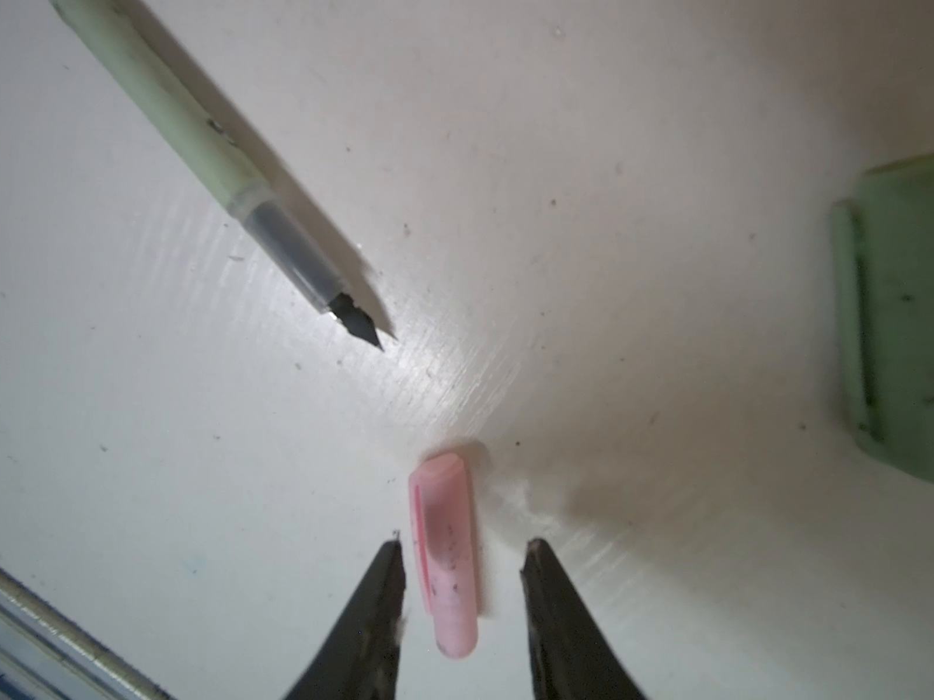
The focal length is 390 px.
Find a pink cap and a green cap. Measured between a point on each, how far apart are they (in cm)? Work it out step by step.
Pink cap: at (444, 588), depth ≈ 10.8 cm
Green cap: at (914, 315), depth ≈ 6.9 cm
Difference across the image ≈ 10.9 cm
Depth difference = 10.8 - 6.9 = 3.9 cm
Total distance = √(difference across the image² + depth difference²) = √(10.9² + 3.9²) = 11.6 cm
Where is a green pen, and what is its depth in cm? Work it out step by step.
Location: (228, 158)
Edges: (202, 184), (241, 150)
Apparent size = √((241 - 202)² + (184 - 150)²) = 52 px
True size ≈ 1.1 cm
Depth = focal length · true size / apparent size = 390 · 1.1 / 52 = 8.3 cm
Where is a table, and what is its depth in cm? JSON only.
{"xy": [70, 363], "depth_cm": 12.7}
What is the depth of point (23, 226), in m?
0.115
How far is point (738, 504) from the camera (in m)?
0.096
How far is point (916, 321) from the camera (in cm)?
6.9
